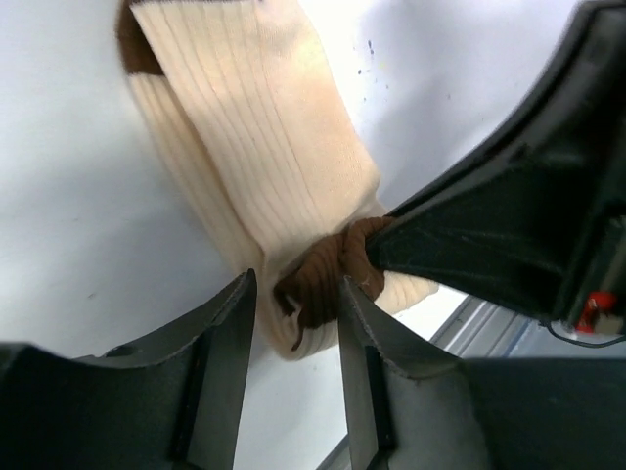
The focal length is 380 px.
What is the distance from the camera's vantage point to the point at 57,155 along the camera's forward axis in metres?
0.117

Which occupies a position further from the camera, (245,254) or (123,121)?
(245,254)

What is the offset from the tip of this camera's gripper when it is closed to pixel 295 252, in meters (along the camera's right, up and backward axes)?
(-0.001, 0.011, -0.018)

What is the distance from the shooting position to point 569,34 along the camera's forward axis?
0.124 metres

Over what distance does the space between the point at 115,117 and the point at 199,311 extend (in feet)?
0.240

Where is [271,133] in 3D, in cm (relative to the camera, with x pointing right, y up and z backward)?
(-1.6, 4.2, -15.6)

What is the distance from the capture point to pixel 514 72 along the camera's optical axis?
29.9 cm

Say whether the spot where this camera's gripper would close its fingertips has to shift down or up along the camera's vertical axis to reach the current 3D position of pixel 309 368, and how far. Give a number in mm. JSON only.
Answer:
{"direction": "down", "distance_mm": 47}

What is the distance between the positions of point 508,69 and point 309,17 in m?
0.198

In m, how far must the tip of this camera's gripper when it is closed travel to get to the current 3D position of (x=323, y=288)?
0.015

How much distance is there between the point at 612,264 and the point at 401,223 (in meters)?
0.071

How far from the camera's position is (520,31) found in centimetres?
30.0

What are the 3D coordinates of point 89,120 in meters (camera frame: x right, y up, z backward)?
(-0.071, 0.037, -0.121)

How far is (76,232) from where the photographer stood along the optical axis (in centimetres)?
12.2

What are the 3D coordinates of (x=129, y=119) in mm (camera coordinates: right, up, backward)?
(-62, 40, -129)

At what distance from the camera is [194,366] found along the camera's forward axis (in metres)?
0.074

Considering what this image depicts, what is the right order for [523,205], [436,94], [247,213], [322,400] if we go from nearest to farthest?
[523,205] < [247,213] < [322,400] < [436,94]

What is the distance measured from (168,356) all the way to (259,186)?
0.318ft

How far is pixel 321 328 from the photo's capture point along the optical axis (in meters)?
0.154

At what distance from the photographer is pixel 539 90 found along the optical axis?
0.432 feet

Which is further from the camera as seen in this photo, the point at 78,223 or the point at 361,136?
the point at 361,136

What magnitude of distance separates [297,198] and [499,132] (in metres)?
0.084

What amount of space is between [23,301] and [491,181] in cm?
15.5

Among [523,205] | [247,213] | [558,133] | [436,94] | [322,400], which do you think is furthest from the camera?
[436,94]

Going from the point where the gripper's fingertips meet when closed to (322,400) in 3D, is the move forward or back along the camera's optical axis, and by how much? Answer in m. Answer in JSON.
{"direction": "forward", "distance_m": 0.047}

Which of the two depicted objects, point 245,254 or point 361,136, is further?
point 361,136

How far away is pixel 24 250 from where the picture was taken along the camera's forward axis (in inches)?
4.47
